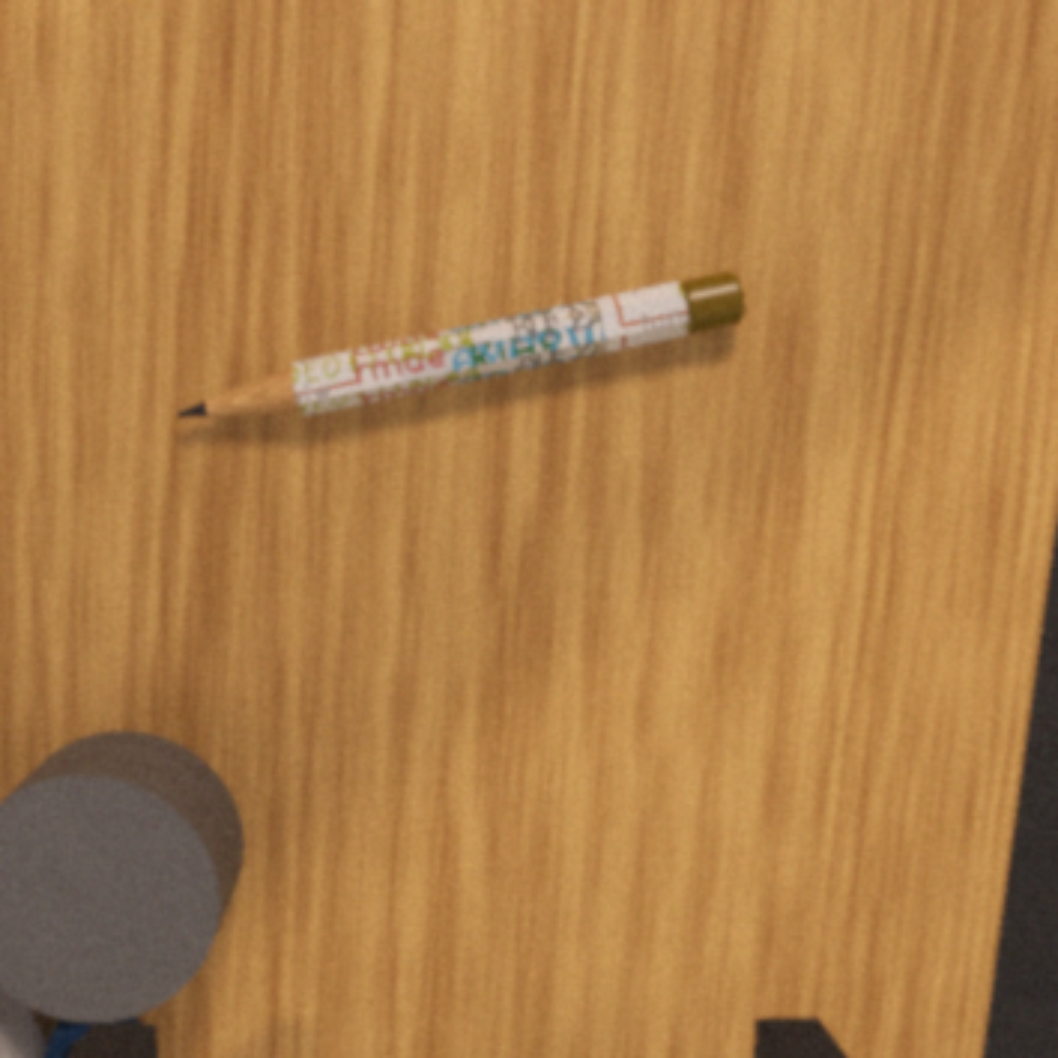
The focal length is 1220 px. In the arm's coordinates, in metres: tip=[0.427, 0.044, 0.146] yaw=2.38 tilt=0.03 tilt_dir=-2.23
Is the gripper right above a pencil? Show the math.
Pencil: pixel (488, 348)
Going straight down, the gripper lands at: (457, 776)
Gap right in the picture ≈ 0.006 m
Gap up in the picture ≈ 0.090 m
Picture right, in the arm's axes = (cos(yaw), sin(yaw)) = (cos(2.38), sin(2.38)) = (-0.724, 0.690)
Picture up, in the arm's axes = (-sin(yaw), cos(yaw)) = (-0.690, -0.724)
Move = gap right × picture right + gap up × picture up = 0.006 × (-0.724, 0.690) + 0.090 × (-0.690, -0.724) = (-0.066, -0.061) m
Goal = tip + move = (0.427, 0.044) + (-0.066, -0.061) = (0.361, -0.017) m
Distance to move = √((-0.066)² + (-0.061)²) = 0.090 m
Lined up (within 0.02 m)? 0.090 ≥ 0.02, so no
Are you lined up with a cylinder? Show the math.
Cylinder: pixel (103, 877)
Going straight down, the gripper lands at: (457, 776)
Gap right in the picture ≈ -0.067 m
Gap up in the picture ≈ -0.009 m
Picture right, in the arm's axes = (cos(yaw), sin(yaw)) = (cos(2.38), sin(2.38)) = (-0.724, 0.690)
Picture up, in the arm's axes = (-sin(yaw), cos(yaw)) = (-0.690, -0.724)
Move = gap right × picture right + gap up × picture up = -0.067 × (-0.724, 0.690) + (-0.009) × (-0.690, -0.724) = (0.055, -0.040) m
Goal = tip + move = (0.427, 0.044) + (0.055, -0.040) = (0.482, 0.004) m
Distance to move = √(0.055² + (-0.040)²) = 0.068 m
Lined up (within 0.02 m)? 0.068 ≥ 0.02, so no
